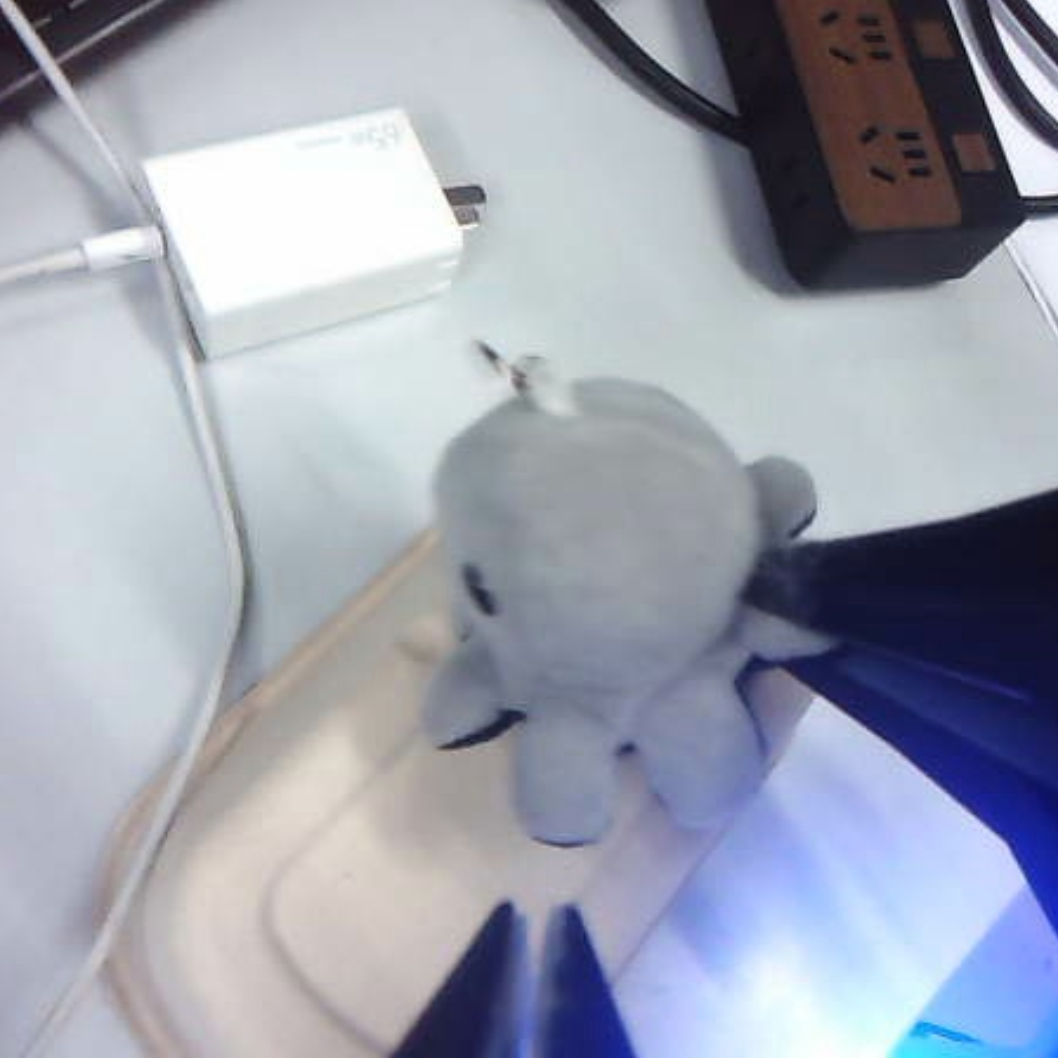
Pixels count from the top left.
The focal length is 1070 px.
<question>Would the white charger at pixel (317,218) make it through a 3.8 cm-wide passage?</question>
<answer>nope</answer>
<question>If you measured the white charger at pixel (317,218) with a tape, what would you get along its longest side?</question>
<answer>approximately 6.8 cm</answer>
<question>what's the real distance the power strip at pixel (858,116) to the tray at pixel (341,893)</question>
<answer>approximately 25.9 cm</answer>
<question>Which is farther away in this picture, the power strip at pixel (858,116) or the octopus at pixel (601,565)?</question>
<answer>the power strip</answer>
